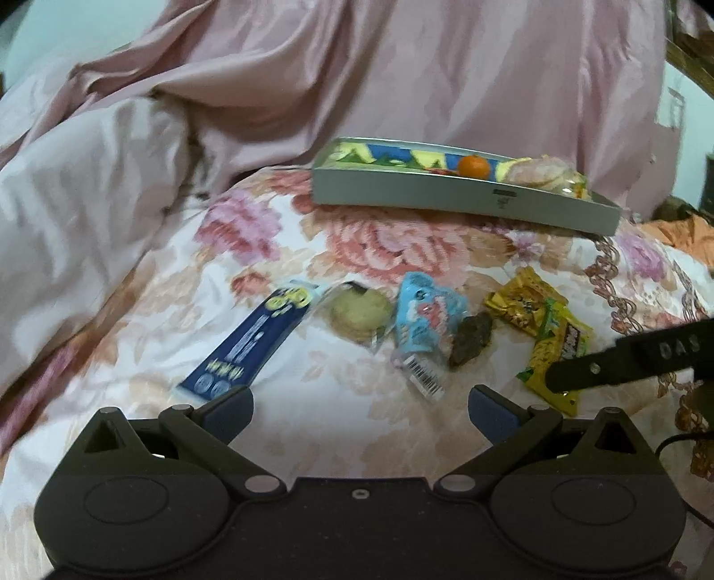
How far off is the point at 127,96 from whoever took this picture in centimetres? No need to be exact. Format: JSON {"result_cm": 25}
How far off is the point at 393,305 from whoever took this picture in centimetres? No need to be exact. Format: JSON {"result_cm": 27}
How far off is the point at 497,102 from whoever took this picture in centimetres? No need to be exact. Format: JSON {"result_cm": 50}
How far off is the point at 322,37 from whoever took this picture in centimetres? No need to be exact. Format: JSON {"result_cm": 38}
How far off is the point at 383,383 from whoever took this picture in centimetres? No need to be exact. Format: JSON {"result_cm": 22}
How far off is the point at 362,350 from whoever took this picture in centimetres? No need to be exact. Format: JSON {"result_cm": 25}
Is the point at 393,381 more than 48 cm from where the picture was taken? Format: JSON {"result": false}
I'm wondering how far the point at 322,37 is from the point at 393,381. In centimetres, please. No need to be exact. Format: JSON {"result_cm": 50}
